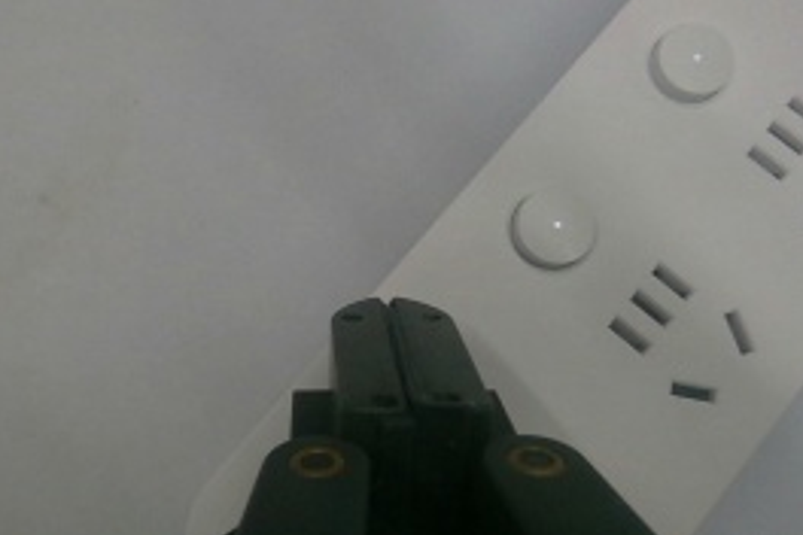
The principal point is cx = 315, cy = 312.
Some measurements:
- Give the 3D coordinates of the power strip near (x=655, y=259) relative to the camera origin, in inches, with the axis convention x right, y down, z forward.
= (2.4, -0.4, 4.6)
- quick one: x, y, z of the round button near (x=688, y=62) from the camera in inches? axes x right, y down, z forward.
= (2.7, -1.8, 4.7)
